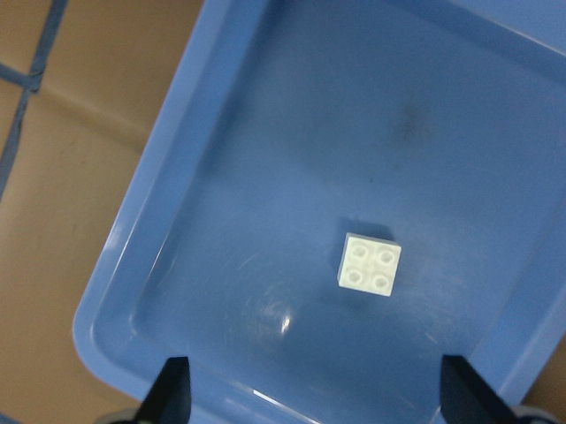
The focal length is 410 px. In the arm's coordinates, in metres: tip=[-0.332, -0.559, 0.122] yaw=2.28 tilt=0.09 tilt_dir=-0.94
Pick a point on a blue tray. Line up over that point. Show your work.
Blue tray: pixel (400, 121)
Going straight down, the gripper lands at: (319, 280)
Error right in the image ≈ 0.051 m
Error up in the image ≈ 0.107 m
Image right, in the arm's axes = (cos(yaw), sin(yaw)) = (cos(2.28), sin(2.28)) = (-0.651, 0.759)
Image up, in the arm's axes = (-sin(yaw), cos(yaw)) = (-0.759, -0.651)
Move = error right × image right + error up × image up = 0.051 × (-0.651, 0.759) + 0.107 × (-0.759, -0.651) = (-0.114, -0.031) m
Target = tip + move = (-0.332, -0.559) + (-0.114, -0.031) = (-0.446, -0.590) m
Distance to move = √((-0.114)² + (-0.031)²) = 0.118 m
Lined up already (within 0.02 m)? 0.118 ≥ 0.02, so no
